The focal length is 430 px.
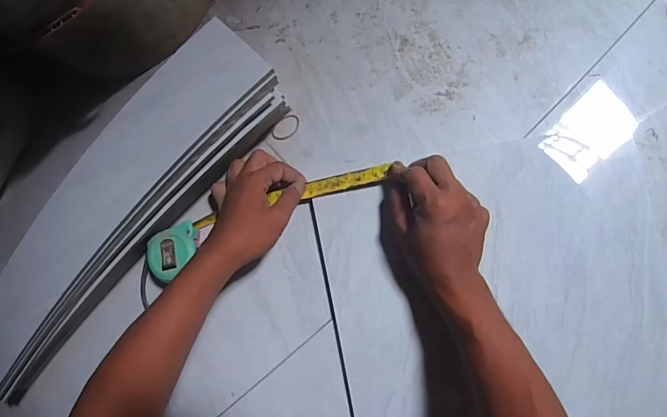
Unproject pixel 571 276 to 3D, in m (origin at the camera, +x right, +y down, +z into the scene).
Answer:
(0.261, 0.066, 0.407)

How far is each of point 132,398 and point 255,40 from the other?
17.37 inches

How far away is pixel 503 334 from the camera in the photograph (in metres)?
0.348

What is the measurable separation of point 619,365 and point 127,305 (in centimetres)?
63.7

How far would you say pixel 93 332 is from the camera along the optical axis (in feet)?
1.720

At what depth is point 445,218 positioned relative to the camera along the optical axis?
0.372 m

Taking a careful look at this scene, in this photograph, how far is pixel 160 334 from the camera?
0.324 m

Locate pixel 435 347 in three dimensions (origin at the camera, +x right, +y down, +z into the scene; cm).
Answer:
(10.6, 14.0, 41.0)

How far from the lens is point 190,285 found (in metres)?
0.364

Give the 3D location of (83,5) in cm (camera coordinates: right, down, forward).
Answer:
(-25.1, -22.3, 34.9)

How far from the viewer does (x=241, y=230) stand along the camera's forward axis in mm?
401

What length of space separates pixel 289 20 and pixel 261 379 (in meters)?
0.449

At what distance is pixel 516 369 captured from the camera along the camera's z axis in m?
0.317

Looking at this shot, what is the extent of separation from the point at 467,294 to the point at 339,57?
312mm

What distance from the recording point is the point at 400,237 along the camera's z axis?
0.418m

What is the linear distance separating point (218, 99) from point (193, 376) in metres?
0.330

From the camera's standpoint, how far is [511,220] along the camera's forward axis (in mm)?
429

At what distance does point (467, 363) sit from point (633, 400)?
249mm
